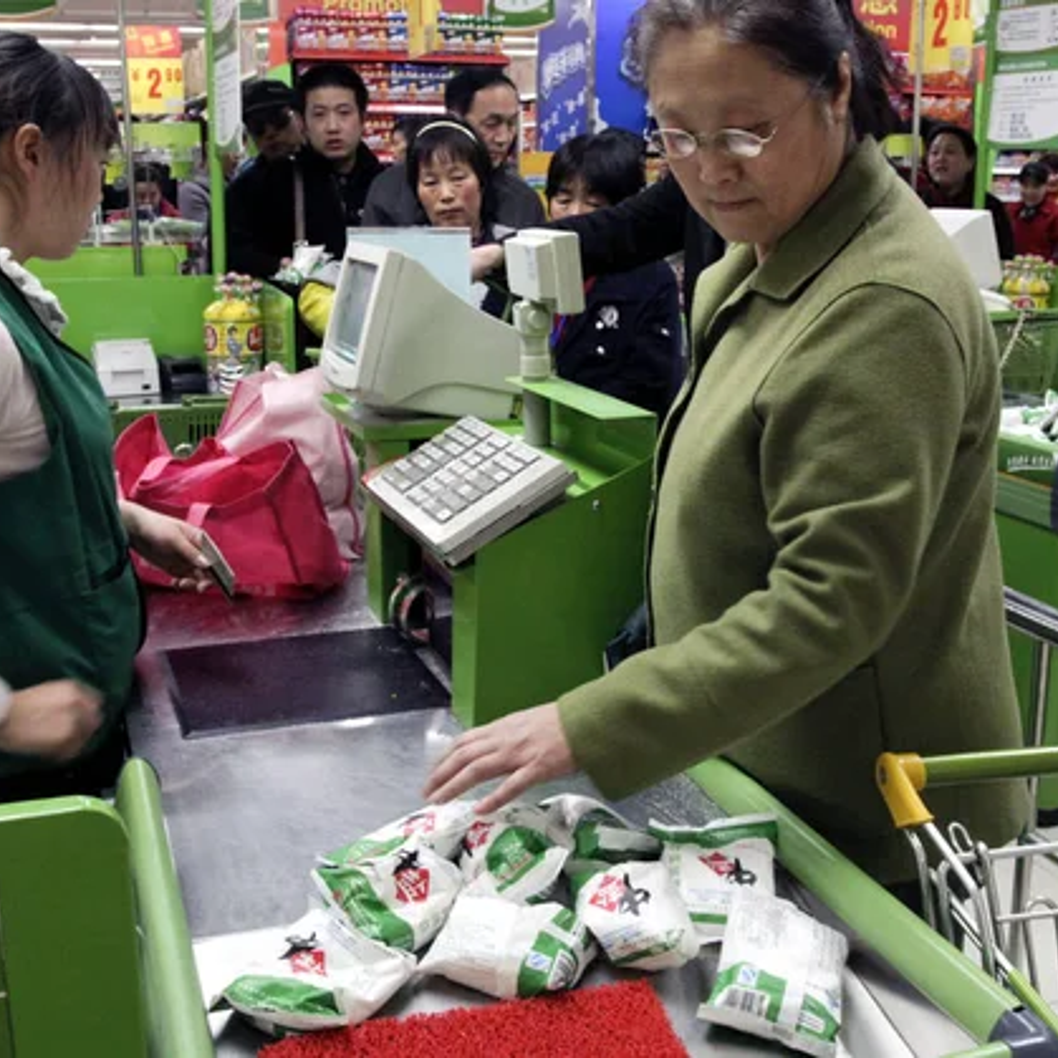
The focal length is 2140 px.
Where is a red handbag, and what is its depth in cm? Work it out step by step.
Location: (236, 508)
Opposite edges: (117, 443), (347, 571)
Span in pixels = √((347 − 117)² + (571 − 443)²) = 263 px
Real span ≈ 37.3 cm
Distance = focal length × real span / span in pixels = 2140 × 37.3 / 263 = 303.5 cm
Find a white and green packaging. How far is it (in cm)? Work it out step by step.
Location: (314, 975)
Opposite edges: (215, 998), (415, 965)
Span in pixels = √((415 − 215)² + (998 − 965)²) = 203 px
Real span ≈ 18.1 cm
Distance = focal length × real span / span in pixels = 2140 × 18.1 / 203 = 190.8 cm
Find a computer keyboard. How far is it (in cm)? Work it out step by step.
Location: (468, 488)
Opposite edges: (380, 503), (571, 470)
Span in pixels = √((571 − 380)² + (503 − 470)²) = 194 px
Real span ≈ 23.2 cm
Distance = focal length × real span / span in pixels = 2140 × 23.2 / 194 = 255.9 cm
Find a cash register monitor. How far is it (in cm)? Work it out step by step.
Location: (415, 342)
Opposite edges: (337, 294), (511, 400)
Span in pixels = √((511 − 337)² + (400 − 294)²) = 204 px
Real span ≈ 27.5 cm
Distance = focal length × real span / span in pixels = 2140 × 27.5 / 204 = 288.5 cm
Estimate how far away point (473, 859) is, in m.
2.065
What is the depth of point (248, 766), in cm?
245.0
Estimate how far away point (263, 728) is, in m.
2.552
